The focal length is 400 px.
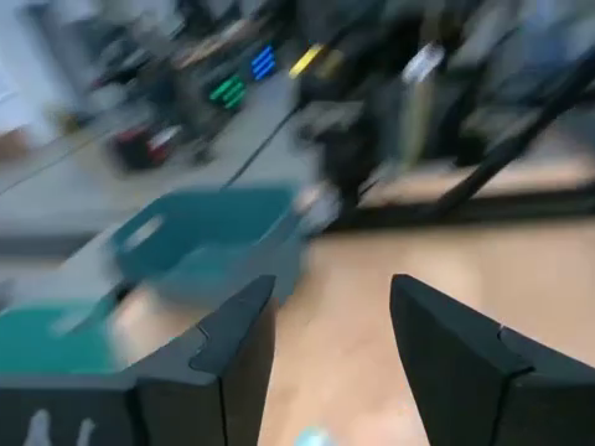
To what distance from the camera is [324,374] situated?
0.44 m

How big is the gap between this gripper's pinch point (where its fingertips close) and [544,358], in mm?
55

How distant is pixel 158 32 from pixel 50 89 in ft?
5.93

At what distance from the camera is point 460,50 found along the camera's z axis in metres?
0.31

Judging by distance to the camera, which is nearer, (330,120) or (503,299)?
(330,120)

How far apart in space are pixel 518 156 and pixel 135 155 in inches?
157.17

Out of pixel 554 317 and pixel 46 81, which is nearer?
pixel 554 317

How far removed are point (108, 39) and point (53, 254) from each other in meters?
2.30

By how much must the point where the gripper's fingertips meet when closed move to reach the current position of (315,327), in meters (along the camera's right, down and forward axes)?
(0.011, 0.111, 0.392)

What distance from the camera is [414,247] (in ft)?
1.92

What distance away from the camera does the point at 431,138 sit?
32.6cm

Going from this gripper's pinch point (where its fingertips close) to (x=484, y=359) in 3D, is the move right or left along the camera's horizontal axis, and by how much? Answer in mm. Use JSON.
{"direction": "right", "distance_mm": 19}

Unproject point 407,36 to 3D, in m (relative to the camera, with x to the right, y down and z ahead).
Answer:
(0.089, -0.151, 0.323)

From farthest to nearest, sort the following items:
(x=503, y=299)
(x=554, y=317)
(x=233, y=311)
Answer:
(x=503, y=299) > (x=554, y=317) > (x=233, y=311)

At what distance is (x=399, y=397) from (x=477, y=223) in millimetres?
305

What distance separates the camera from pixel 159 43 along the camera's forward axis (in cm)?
393.3

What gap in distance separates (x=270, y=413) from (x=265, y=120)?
13.585ft

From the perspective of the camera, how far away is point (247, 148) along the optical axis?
3.80 metres

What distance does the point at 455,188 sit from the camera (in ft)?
1.93

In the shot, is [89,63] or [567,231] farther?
[89,63]

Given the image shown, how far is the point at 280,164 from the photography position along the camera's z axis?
3.20 m

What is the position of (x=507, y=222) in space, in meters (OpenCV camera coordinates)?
(0.301, -0.001, 0.569)

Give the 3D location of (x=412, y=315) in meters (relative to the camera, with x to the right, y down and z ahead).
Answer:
(0.027, 0.022, 0.095)

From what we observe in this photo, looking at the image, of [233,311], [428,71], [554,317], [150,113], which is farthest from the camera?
[150,113]

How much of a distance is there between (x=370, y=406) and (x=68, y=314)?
36.4 centimetres

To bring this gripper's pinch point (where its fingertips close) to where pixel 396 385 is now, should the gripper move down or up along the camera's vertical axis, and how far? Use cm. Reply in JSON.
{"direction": "down", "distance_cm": 14.4}

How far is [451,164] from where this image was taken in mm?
347
